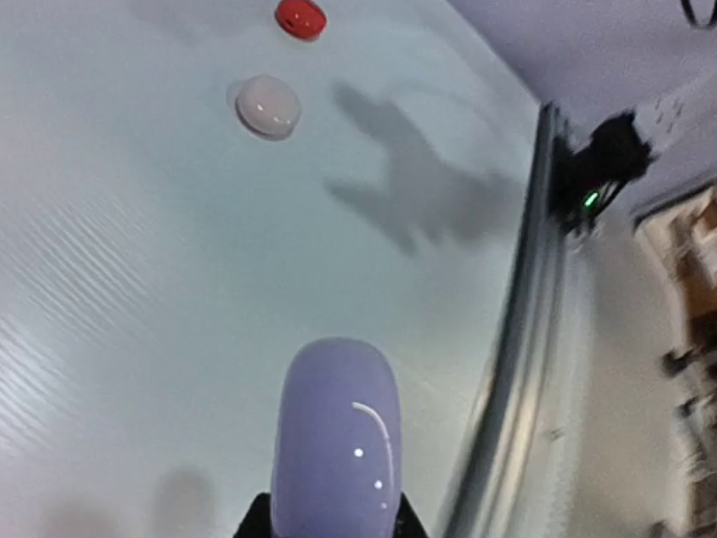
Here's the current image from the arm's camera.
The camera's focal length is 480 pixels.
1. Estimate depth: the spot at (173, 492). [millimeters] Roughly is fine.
211 mm.
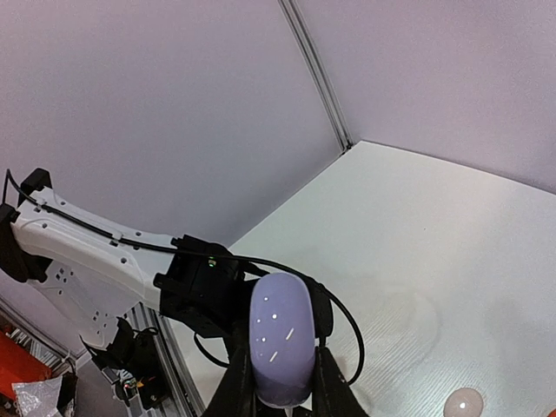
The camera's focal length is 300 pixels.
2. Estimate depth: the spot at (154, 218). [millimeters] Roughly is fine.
653 mm.
